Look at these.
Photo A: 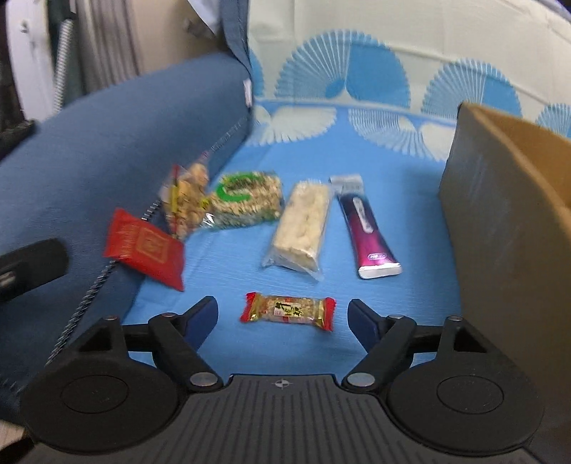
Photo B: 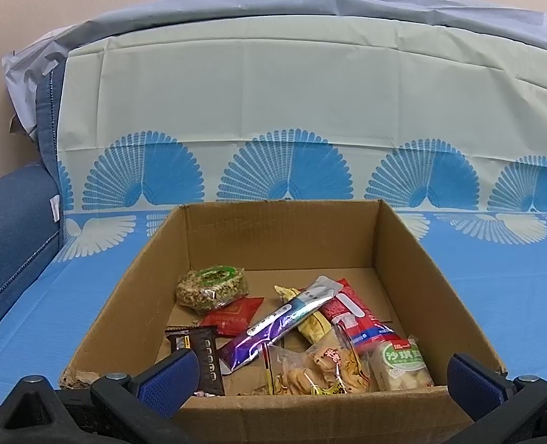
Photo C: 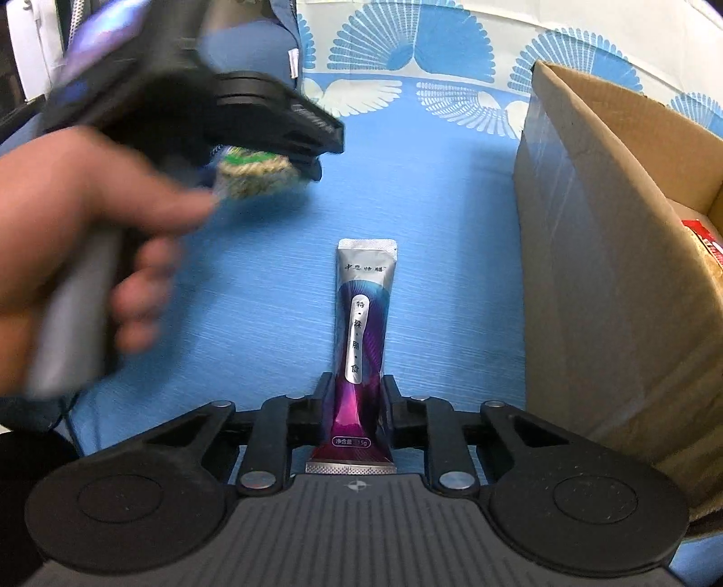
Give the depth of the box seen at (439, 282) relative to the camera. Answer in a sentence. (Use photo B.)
Seen from the camera, the box seen at (439, 282) lies at a depth of 29.3 cm.
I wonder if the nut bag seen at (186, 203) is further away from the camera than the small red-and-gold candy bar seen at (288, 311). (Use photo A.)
Yep
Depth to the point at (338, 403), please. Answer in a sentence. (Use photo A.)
The picture puts the point at (338, 403) at a depth of 4.9 cm.
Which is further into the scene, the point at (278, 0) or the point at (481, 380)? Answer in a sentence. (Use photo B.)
When the point at (278, 0) and the point at (481, 380) are compared by camera distance, the farther is the point at (278, 0).
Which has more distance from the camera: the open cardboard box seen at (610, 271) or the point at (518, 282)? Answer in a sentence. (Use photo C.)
Of the point at (518, 282) and the open cardboard box seen at (610, 271), the one with the larger depth is the point at (518, 282).
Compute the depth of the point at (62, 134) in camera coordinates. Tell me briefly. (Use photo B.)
The point at (62, 134) sits 71.5 cm from the camera.
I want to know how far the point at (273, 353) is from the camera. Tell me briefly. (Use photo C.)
The point at (273, 353) is at a depth of 19.2 cm.
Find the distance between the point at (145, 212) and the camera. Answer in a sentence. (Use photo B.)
Looking through the camera, the point at (145, 212) is about 75.8 cm away.
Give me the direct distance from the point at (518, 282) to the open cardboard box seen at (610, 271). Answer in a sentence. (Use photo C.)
In the real scene, the point at (518, 282) and the open cardboard box seen at (610, 271) are separated by 12.9 cm, point to point.
